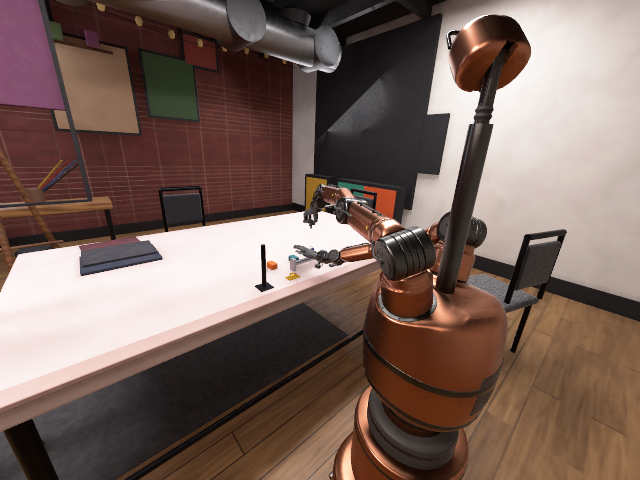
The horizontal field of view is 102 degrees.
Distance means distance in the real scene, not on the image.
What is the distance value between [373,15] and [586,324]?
4437mm

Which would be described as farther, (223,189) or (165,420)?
(223,189)

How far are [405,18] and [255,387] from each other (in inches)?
185.83

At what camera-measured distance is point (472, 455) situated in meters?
1.314

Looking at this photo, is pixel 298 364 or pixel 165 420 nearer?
pixel 165 420

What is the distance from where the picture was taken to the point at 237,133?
510.6 cm

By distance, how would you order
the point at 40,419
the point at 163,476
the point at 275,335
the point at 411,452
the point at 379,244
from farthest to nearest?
the point at 275,335 > the point at 40,419 > the point at 163,476 > the point at 411,452 > the point at 379,244

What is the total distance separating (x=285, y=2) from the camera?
340.0cm

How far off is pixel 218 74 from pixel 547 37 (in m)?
4.626

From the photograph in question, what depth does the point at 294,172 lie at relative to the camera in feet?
20.131

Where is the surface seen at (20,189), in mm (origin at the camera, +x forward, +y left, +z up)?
(2071, 2378, 401)

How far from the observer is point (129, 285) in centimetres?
123.3

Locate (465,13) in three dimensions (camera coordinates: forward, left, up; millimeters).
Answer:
(3084, -1721, 2679)

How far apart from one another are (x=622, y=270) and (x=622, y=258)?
12.0 cm

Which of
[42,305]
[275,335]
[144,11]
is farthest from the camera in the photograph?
[144,11]

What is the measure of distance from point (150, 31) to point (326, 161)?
332.4cm

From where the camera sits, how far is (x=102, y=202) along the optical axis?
8.842ft

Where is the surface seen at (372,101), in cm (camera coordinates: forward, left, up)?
(415.4, -83.6, 220.6)

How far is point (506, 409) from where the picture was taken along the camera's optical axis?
1.562m

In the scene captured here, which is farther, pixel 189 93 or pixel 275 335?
pixel 189 93

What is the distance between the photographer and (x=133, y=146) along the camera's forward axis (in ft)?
13.447

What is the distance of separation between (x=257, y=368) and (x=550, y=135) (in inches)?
141.13

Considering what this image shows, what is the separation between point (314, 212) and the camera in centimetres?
124.7
